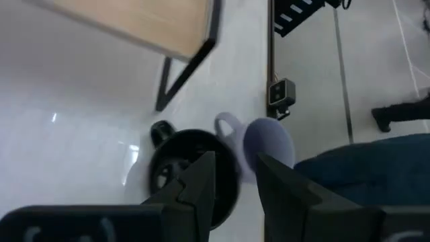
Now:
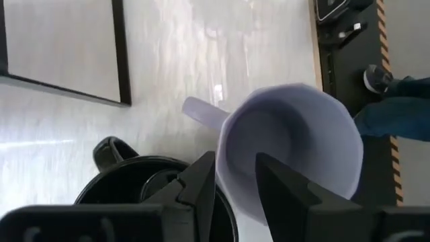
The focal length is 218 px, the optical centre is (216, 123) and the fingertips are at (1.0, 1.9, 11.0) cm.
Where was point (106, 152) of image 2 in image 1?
[158, 131]
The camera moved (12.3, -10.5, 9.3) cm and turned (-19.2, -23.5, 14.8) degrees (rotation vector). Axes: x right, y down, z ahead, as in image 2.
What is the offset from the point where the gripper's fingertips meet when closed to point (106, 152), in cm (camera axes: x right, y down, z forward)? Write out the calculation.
Match in image 1: (158, 131)
Lens distortion: small
Without the rotation = (158, 131) rotated by (19.2, 23.5, -14.8) degrees = (243, 60)
Parallax in x = 243 - 106 = 137 px
Pixels from centre = 243 - 216 = 27 px
Depth = (focal length · move right - pixels from centre · move ahead) / parallax = (218 · 12.3 - 27 · 9.3) / 137 = (2681.4 - 251.1) / 137 = 2430.3 / 137 = 17.7 cm
Right of the camera = (x - centre x) · depth / focal length = (106 - 216) · 17.7 / 218 = -8.9 cm
Down from the camera = (y - centre y) · depth / focal length = (152 - 123) · 17.7 / 218 = 2.4 cm
Offset = (right, down, depth) - fingertips = (-8.9, 2.4, 17.7) - (1.0, 1.9, 11.0) = (-9.9, 0.5, 6.7) cm
Between the fingers? no
